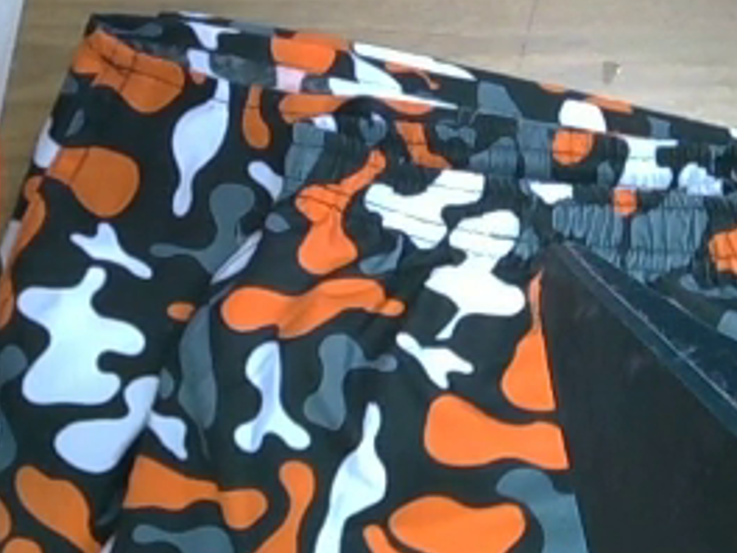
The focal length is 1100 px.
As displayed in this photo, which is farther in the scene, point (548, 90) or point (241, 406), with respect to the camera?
point (548, 90)

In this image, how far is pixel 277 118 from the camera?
0.39 meters

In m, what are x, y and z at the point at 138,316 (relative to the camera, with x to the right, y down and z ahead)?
(-0.082, 0.014, 0.388)

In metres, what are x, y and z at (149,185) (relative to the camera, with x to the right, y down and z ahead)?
(-0.079, -0.033, 0.390)

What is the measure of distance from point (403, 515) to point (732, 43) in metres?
0.20

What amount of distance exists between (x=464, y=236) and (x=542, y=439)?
72mm

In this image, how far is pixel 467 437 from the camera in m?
0.37

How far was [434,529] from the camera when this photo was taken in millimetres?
389

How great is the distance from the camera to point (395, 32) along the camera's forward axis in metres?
0.40

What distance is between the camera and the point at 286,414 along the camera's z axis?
14.89 inches

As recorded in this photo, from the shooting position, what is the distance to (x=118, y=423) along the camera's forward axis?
15.25 inches

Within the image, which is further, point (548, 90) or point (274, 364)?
point (548, 90)

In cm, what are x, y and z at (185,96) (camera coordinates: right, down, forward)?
(-6.6, -6.5, 39.0)

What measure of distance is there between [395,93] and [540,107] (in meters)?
0.05

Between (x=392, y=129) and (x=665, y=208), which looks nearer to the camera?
(x=665, y=208)

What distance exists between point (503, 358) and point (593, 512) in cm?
25.0

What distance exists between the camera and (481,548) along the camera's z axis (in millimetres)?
392

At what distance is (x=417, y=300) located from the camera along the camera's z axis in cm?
37.0

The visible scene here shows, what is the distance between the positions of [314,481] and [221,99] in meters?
0.14

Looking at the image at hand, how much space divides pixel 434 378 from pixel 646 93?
0.13 metres

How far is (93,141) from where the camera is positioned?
1.241 ft
